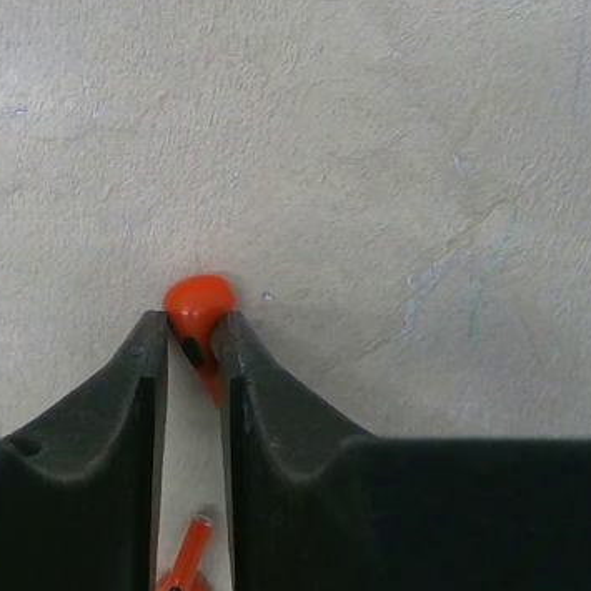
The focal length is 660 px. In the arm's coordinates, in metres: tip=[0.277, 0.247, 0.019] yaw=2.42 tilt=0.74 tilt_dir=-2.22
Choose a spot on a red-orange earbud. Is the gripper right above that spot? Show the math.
Red-orange earbud: at (197, 302)
Spot straight below the gripper: (194, 326)
Error right in the picture ~ 0.000 m
Error up in the picture ~ 0.006 m
Picture right, in the arm's axes = (cos(yaw), sin(yaw)) = (cos(2.42), sin(2.42)) = (-0.751, 0.661)
Picture up, in the arm's axes = (-sin(yaw), cos(yaw)) = (-0.661, -0.751)
Move = error right * picture right + error up * picture up = 0.000 * (-0.751, 0.661) + 0.006 * (-0.661, -0.751) = (-0.004, -0.005) m
Goal = tip + move = (0.277, 0.247) + (-0.004, -0.005) = (0.273, 0.242) m
Distance to move = sqrt((-0.004)**2 + (-0.005)**2) = 0.006 m
Lined up (within 0.02 m)? 0.006 < 0.02, so yes
